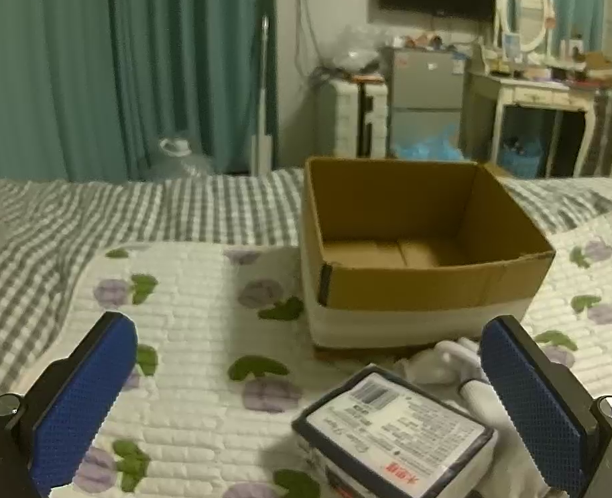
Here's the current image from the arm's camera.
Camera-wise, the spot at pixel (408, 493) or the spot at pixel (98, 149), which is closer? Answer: the spot at pixel (408, 493)
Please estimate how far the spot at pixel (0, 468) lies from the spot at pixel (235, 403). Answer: 287 mm
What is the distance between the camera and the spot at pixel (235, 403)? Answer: 323 mm
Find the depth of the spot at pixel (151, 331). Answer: 381 mm
